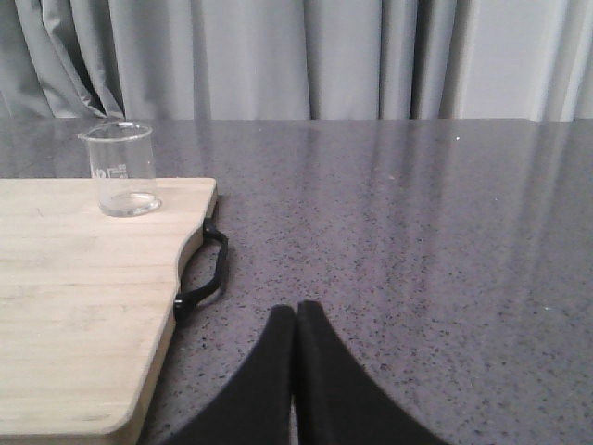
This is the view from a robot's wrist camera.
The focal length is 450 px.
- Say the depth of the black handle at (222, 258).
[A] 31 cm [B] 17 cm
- A
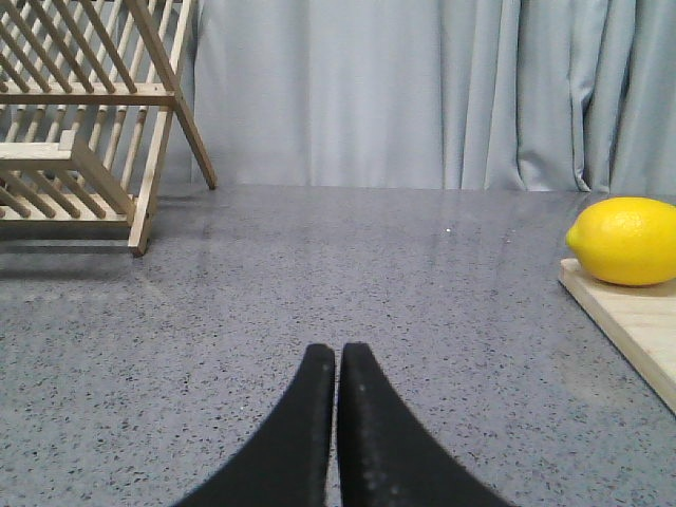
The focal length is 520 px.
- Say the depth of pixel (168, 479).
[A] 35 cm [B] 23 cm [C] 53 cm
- B
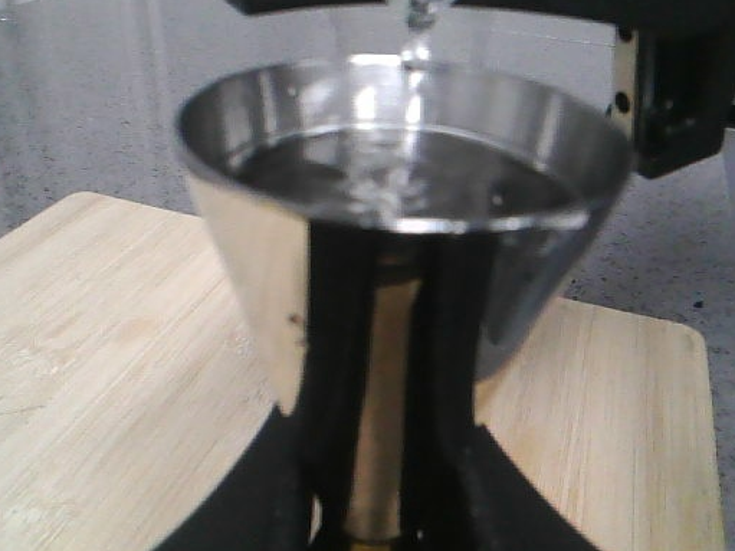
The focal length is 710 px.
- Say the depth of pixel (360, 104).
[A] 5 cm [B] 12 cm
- B
